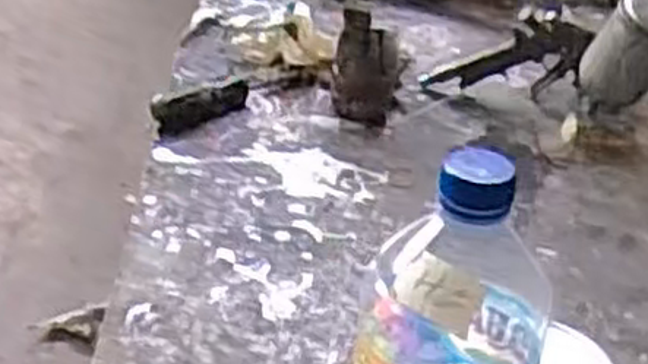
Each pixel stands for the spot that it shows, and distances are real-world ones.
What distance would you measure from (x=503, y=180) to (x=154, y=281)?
48.4 cm

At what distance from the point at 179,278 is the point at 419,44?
1.709ft

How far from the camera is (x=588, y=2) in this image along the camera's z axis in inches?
50.18

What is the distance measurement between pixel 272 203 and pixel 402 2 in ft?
1.668

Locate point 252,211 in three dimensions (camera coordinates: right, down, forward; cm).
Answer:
(-6.3, 2.6, 96.4)

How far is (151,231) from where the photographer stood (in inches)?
36.11

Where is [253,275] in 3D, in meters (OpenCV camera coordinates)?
(-0.057, 0.077, 0.886)

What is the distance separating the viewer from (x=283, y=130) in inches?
42.64

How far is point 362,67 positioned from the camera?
1.084m

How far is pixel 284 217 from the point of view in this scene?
0.963m

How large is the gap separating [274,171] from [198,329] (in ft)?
0.784

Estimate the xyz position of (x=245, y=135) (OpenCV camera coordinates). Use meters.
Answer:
(-0.077, -0.045, 1.064)

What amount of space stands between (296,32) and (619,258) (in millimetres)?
437

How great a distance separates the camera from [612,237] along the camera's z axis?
0.985 metres

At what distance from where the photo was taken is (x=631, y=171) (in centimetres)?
108.2

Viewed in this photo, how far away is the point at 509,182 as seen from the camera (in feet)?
1.427

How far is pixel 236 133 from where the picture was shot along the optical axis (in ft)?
3.497
